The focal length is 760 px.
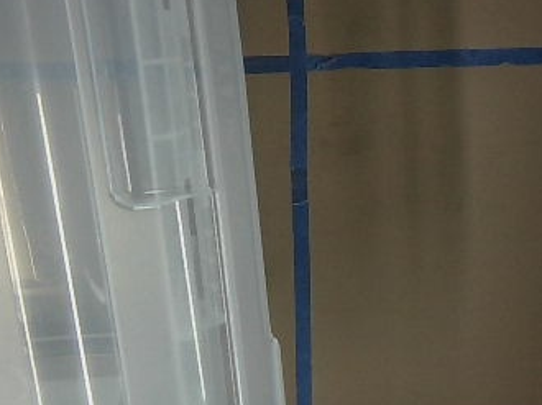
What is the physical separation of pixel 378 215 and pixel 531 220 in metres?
0.094

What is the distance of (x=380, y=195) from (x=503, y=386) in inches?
5.94

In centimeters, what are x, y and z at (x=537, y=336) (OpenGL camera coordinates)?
(16.9, -8.6, -47.9)

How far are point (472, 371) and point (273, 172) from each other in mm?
181

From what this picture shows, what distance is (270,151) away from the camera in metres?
0.455

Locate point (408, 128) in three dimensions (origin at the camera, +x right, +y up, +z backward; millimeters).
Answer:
(81, 44, -451)

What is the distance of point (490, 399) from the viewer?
19.26 inches

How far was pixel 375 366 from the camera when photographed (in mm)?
485

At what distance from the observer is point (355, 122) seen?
0.451 metres

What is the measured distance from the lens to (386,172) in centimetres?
45.7

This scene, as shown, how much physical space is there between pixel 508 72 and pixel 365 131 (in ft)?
0.294

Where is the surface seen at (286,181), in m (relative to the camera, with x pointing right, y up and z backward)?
(0.009, 0.013, -0.459)

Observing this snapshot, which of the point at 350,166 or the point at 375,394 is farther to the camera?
the point at 375,394

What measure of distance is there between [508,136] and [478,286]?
0.094 meters

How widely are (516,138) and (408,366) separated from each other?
0.158 m

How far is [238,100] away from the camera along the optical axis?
0.305 meters

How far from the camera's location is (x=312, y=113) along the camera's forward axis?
0.450 meters

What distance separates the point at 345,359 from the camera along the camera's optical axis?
484mm

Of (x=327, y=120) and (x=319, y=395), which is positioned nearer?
(x=327, y=120)

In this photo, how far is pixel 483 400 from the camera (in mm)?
490

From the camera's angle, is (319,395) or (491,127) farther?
(319,395)
